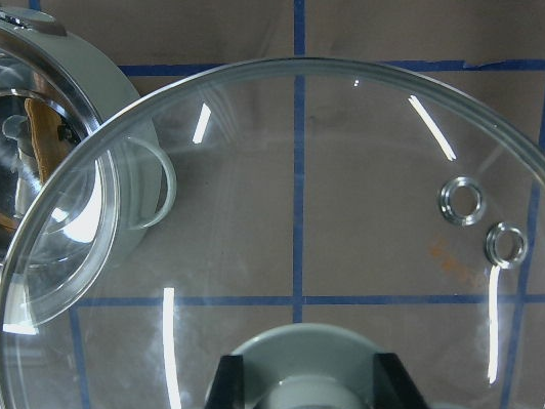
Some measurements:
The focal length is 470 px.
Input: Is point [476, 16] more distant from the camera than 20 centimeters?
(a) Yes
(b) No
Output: a
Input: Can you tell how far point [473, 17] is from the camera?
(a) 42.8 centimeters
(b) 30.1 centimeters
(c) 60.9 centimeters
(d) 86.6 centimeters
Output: a
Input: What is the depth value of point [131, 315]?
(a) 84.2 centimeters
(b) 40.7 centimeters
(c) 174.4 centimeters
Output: b
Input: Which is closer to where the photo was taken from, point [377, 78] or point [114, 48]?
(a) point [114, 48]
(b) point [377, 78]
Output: b
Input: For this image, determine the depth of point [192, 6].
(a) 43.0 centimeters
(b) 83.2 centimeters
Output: a
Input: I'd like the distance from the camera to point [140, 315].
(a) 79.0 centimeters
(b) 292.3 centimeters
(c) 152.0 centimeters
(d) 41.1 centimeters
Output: d
